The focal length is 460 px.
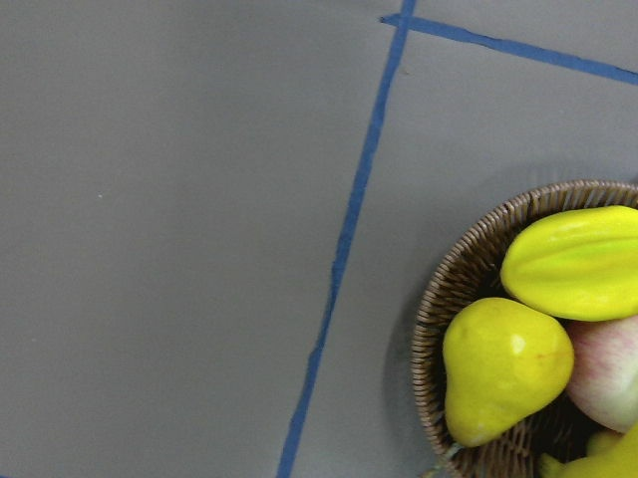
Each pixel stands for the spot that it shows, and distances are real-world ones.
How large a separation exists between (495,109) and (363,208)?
122 mm

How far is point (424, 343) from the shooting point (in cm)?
29.1

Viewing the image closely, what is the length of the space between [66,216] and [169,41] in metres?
0.149

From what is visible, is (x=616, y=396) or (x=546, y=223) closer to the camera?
(x=616, y=396)

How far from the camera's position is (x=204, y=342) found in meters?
0.336

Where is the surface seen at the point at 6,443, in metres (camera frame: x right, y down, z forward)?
(-0.229, 0.150, 0.334)

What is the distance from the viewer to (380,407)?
334mm

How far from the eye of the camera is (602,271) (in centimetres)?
26.6

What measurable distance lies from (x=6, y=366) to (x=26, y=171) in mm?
144

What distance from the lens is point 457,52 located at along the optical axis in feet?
1.112

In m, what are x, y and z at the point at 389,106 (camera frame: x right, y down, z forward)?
(0.051, -0.097, 0.338)

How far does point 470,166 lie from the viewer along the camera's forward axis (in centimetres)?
33.7

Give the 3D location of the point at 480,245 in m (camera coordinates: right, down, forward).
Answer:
(0.105, 0.005, 0.302)

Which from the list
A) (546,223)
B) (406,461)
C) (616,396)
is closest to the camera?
(616,396)

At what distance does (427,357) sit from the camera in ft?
0.961

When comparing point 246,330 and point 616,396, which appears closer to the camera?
point 616,396

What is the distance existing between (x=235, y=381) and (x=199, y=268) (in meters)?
0.087

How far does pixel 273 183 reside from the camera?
33.7 cm

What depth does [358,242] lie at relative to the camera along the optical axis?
1.104 ft

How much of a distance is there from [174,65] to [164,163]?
7.3cm

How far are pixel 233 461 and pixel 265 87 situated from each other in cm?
27.4

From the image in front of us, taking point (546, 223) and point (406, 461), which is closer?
point (546, 223)

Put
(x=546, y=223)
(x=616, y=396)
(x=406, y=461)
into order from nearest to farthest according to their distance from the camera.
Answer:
(x=616, y=396) → (x=546, y=223) → (x=406, y=461)
